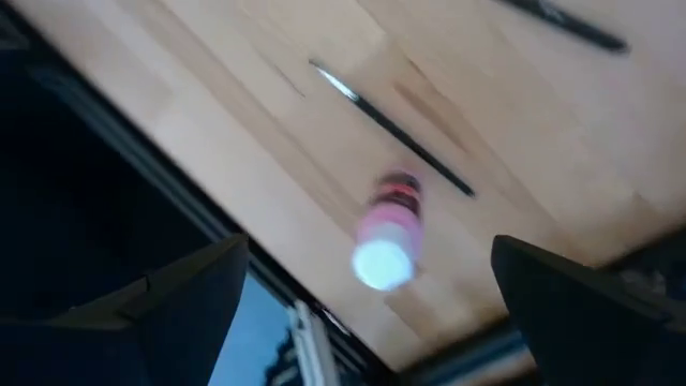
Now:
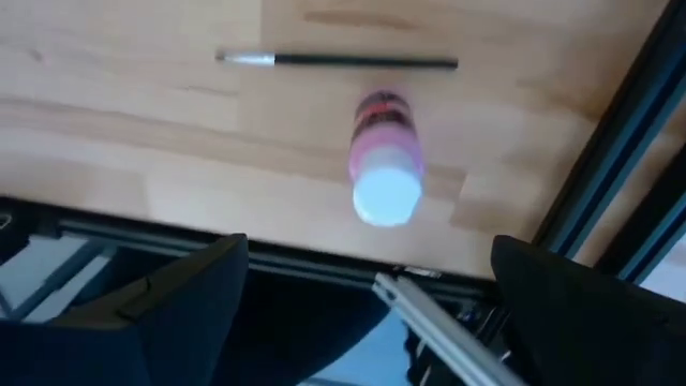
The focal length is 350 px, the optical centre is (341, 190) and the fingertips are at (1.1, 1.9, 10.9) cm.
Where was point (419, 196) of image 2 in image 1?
[404, 280]
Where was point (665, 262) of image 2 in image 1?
out of view
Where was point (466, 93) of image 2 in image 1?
[467, 221]
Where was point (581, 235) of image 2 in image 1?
[470, 371]
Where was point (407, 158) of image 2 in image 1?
[410, 246]
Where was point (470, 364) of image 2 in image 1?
out of view
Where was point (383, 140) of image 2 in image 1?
[402, 222]
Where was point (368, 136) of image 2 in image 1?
[392, 210]
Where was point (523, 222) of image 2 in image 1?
[436, 333]
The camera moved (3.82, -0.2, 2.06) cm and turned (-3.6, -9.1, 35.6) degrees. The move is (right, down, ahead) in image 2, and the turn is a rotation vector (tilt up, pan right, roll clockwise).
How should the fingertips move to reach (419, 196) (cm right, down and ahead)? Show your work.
In image 1: (404, 280)
Lens distortion: small
With the camera's turn undone = (404, 280) rotated by (3.6, 9.1, -35.6) degrees = (496, 190)
Parallax in x = 496 - 419 = 77 px
Pixels from centre = 496 - 341 = 155 px
Depth = (focal length * move right - pixels from centre * move ahead) / parallax = (350 * 3.82 - 155 * 2.06) / 77 = (1337 - 319.3) / 77 = 1017.7 / 77 = 13.2 cm
Right of the camera = (x - centre x) * depth / focal length = (419 - 341) * 13.2 / 350 = 2.9 cm
Down from the camera = (y - centre y) * depth / focal length = (196 - 190) * 13.2 / 350 = 0.2 cm
From the fingertips = (right, down, depth) - fingertips = (2.9, 0.2, 13.2) - (1.1, 1.9, 10.9) = (1.8, -1.7, 2.3) cm
Between the fingers? no
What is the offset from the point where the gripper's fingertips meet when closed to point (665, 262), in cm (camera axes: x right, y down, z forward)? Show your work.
In image 1: out of view, so can't triangulate
Depth ~ 24.5 cm
Right of the camera ~ 23.0 cm
Down from the camera ~ 5.1 cm
From the fingertips = (right, down, depth) - fingertips = (23.0, 5.1, 24.5) - (1.1, 1.9, 10.9) = (21.9, 3.2, 13.6) cm
Between the fingers? no
